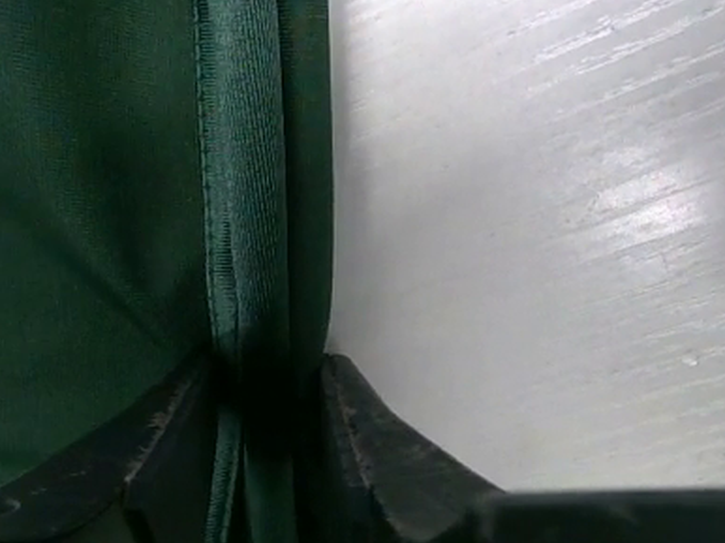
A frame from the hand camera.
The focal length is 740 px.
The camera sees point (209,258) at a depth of 5.3 in.
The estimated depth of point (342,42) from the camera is 5.2 in.
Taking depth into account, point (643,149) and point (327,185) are 2.2 in apart.
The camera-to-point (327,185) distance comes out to 5.2 in.
